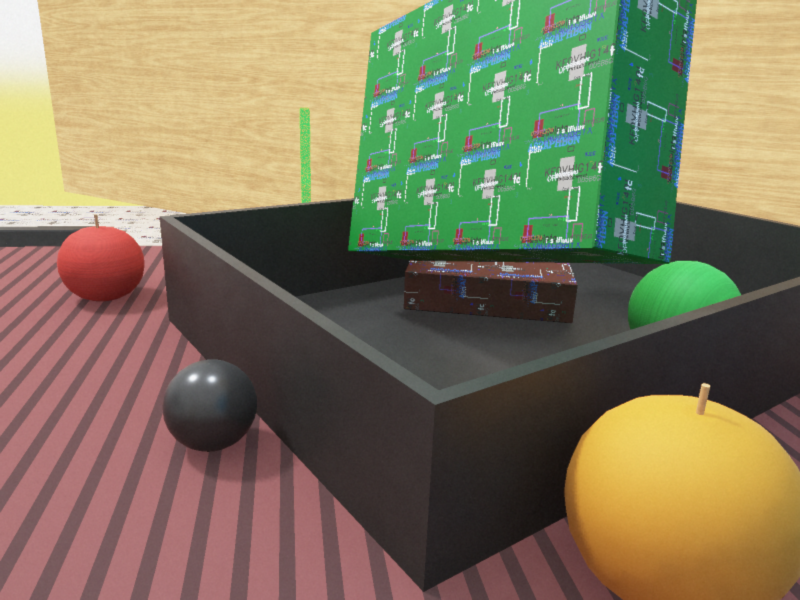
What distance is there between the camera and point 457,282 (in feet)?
1.540

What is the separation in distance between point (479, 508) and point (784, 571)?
0.095 m

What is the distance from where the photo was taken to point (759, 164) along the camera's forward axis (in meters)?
2.764

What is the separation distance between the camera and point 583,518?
8.27 inches

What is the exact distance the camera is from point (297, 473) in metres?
0.289

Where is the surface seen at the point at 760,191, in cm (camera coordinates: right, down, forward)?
(157.5, -47.4, 279.1)

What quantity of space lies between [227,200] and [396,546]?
4.258m

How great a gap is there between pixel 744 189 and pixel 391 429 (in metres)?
3.054

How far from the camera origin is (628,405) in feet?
0.736

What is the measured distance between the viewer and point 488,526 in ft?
0.778

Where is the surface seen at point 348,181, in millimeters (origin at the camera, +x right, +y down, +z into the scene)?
(-304, -700, 3775)

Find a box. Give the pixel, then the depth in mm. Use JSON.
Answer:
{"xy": [524, 131], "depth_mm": 327}

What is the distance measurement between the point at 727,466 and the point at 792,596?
8.3 cm

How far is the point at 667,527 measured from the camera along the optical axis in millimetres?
187

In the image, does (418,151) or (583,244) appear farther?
(418,151)

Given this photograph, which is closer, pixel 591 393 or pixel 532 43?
pixel 591 393

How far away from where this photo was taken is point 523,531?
25.2 centimetres

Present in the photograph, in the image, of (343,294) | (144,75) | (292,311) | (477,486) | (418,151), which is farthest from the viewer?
(144,75)
